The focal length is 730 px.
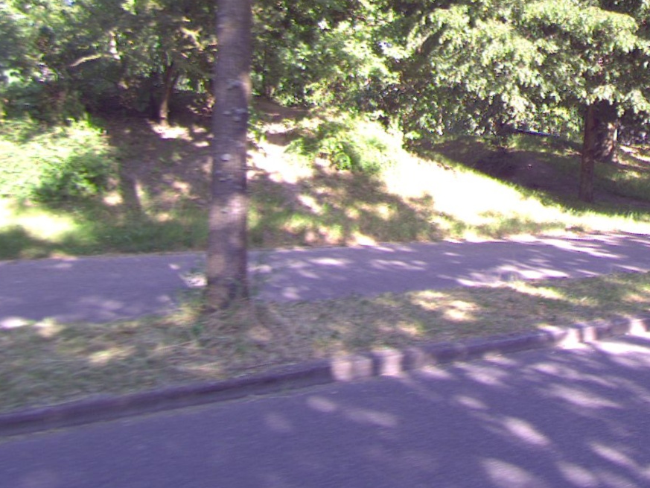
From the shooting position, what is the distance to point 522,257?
10.4 metres

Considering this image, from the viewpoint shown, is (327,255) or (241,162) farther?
(327,255)

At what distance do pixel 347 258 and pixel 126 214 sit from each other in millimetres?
3673

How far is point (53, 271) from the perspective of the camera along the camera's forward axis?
900 cm

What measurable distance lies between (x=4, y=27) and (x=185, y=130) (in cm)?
344

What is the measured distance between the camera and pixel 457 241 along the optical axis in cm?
1174

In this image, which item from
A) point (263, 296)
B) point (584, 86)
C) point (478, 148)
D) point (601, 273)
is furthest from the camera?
point (478, 148)

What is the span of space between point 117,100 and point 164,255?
6091 millimetres

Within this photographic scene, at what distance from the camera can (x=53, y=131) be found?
1258cm

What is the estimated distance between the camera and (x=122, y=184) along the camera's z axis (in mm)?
12703

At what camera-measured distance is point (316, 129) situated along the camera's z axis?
561 inches

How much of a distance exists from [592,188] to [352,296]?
14177 mm

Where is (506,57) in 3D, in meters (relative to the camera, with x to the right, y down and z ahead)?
(3.45, -3.41, 13.50)

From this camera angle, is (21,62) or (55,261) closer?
(55,261)

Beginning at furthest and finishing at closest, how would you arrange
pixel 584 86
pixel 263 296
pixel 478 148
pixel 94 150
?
pixel 478 148, pixel 584 86, pixel 94 150, pixel 263 296

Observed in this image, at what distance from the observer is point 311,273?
913 centimetres

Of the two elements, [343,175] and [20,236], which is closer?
[20,236]

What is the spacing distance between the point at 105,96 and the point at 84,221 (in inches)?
190

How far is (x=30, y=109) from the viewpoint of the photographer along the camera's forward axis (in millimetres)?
13426

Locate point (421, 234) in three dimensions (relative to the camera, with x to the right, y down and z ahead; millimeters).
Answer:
(1654, -154, 12544)

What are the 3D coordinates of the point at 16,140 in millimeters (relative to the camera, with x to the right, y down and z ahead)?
(-4722, -1597, 12507)

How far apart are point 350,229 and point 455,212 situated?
8.41ft

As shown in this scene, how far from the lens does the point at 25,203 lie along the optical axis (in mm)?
11653
